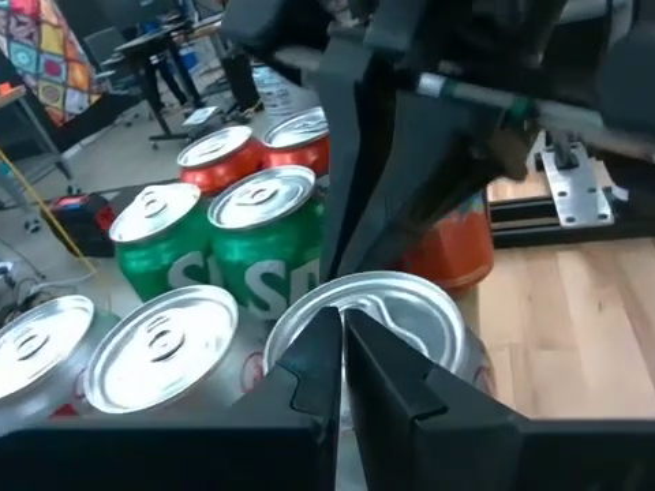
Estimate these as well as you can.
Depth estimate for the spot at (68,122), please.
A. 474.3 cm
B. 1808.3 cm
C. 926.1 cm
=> A. 474.3 cm
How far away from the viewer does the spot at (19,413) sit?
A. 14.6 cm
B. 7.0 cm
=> A. 14.6 cm
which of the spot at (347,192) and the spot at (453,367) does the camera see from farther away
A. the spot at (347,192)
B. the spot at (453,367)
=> A. the spot at (347,192)
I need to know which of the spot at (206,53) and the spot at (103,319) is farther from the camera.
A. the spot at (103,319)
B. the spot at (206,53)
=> B. the spot at (206,53)
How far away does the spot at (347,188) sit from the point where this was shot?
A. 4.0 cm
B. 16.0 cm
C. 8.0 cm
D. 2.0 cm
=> B. 16.0 cm
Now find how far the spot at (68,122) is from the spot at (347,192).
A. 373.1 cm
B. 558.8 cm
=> B. 558.8 cm
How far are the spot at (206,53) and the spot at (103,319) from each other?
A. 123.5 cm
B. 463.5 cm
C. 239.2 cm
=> B. 463.5 cm
